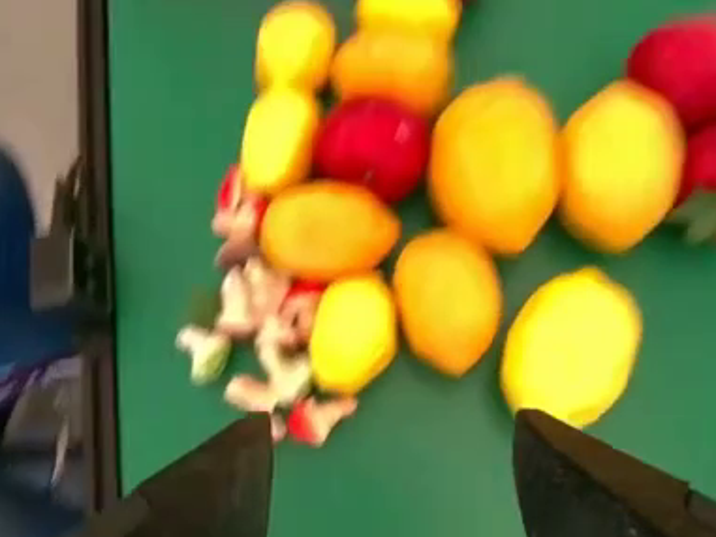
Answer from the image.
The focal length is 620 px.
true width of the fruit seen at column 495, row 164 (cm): 7.1
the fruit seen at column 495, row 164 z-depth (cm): 33.9
